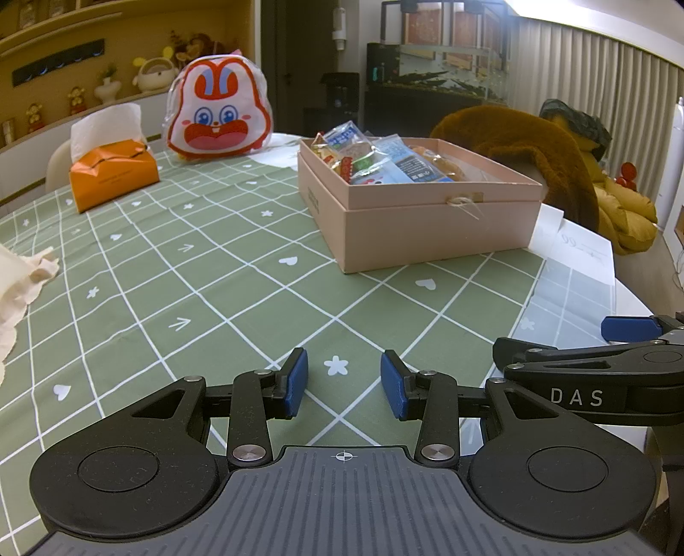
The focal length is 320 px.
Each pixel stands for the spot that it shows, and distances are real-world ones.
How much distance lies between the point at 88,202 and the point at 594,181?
246.8 cm

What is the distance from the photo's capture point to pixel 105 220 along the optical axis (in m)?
0.337

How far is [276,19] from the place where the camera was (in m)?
2.253

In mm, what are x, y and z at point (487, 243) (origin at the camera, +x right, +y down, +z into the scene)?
(130, -35, 267)

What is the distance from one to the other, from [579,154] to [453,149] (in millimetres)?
438

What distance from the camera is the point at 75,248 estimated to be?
0.278 meters

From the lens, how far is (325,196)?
0.829 ft

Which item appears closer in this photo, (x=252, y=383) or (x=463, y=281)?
(x=252, y=383)

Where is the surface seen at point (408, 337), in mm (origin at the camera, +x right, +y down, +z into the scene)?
(40, 33, 189)

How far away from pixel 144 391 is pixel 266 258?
146 millimetres

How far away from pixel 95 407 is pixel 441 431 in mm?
179

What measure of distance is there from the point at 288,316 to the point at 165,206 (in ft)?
0.918

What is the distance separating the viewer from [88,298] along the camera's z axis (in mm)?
209

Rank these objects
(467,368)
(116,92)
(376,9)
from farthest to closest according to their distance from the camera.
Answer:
(376,9) → (116,92) → (467,368)

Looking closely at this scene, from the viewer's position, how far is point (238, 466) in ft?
0.187

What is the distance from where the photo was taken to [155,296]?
0.215 metres

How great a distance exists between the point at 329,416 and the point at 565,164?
0.711 m

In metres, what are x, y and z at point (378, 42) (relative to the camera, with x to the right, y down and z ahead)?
(0.264, -1.772, 1.871)

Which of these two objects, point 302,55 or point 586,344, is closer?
point 586,344

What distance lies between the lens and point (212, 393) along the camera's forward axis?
0.297 ft

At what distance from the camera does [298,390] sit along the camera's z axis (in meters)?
0.119

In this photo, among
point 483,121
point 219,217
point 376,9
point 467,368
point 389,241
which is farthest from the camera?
point 376,9
